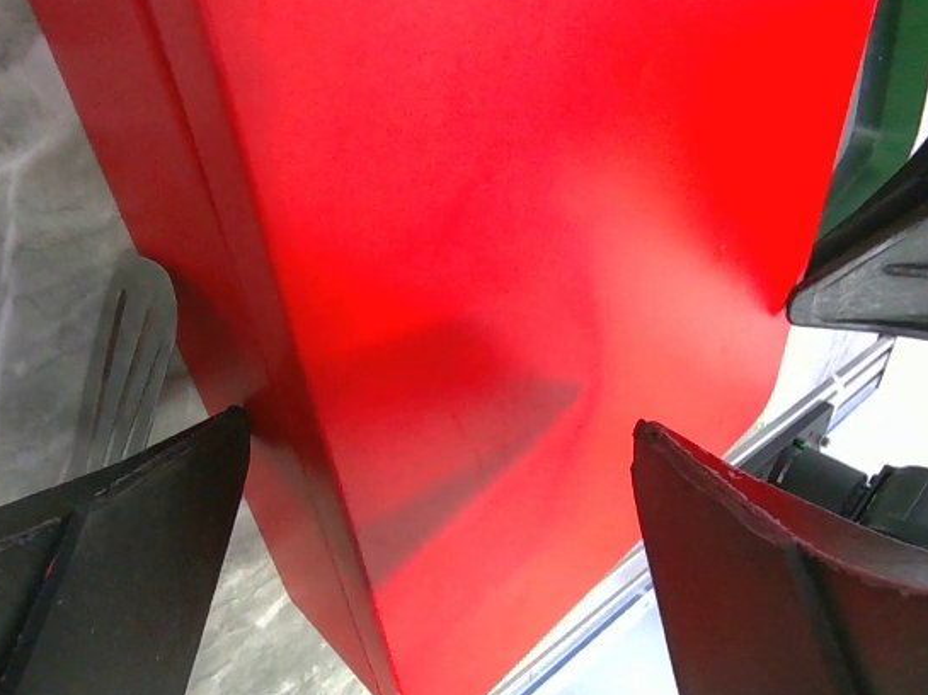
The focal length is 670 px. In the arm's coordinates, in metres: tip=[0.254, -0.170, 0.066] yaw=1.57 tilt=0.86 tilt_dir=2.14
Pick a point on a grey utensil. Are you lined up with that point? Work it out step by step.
Grey utensil: pixel (128, 363)
Going straight down, the gripper lands at: (439, 431)
Offset right in the image ≈ -0.046 m
Offset up in the image ≈ 0.014 m
Image right, in the arm's axes = (cos(yaw), sin(yaw)) = (cos(1.57), sin(1.57)) = (0.001, 1.000)
Image up, in the arm's axes = (-sin(yaw), cos(yaw)) = (-1.000, 0.001)
Move = offset right × image right + offset up × image up = -0.046 × (0.001, 1.000) + 0.014 × (-1.000, 0.001) = (-0.014, -0.046) m
Goal = tip + move = (0.254, -0.170) + (-0.014, -0.046) = (0.240, -0.216) m
Distance to move = √((-0.014)² + (-0.046)²) = 0.048 m
Lined up (within 0.02 m)? 0.048 ≥ 0.02, so no
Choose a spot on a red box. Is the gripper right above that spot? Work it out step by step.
Red box: pixel (503, 195)
Going straight down, the gripper lands at: (439, 431)
Offset right in the image ≈ 0.000 m
Offset up in the image ≈ 0.056 m
Image right, in the arm's axes = (cos(yaw), sin(yaw)) = (cos(1.57), sin(1.57)) = (0.001, 1.000)
Image up, in the arm's axes = (-sin(yaw), cos(yaw)) = (-1.000, 0.001)
Move = offset right × image right + offset up × image up = 0.000 × (0.001, 1.000) + 0.056 × (-1.000, 0.001) = (-0.056, 0.000) m
Goal = tip + move = (0.254, -0.170) + (-0.056, 0.000) = (0.198, -0.170) m
Distance to move = √((-0.056)² + 0.000²) = 0.056 m
Lined up (within 0.02 m)? 0.056 ≥ 0.02, so no
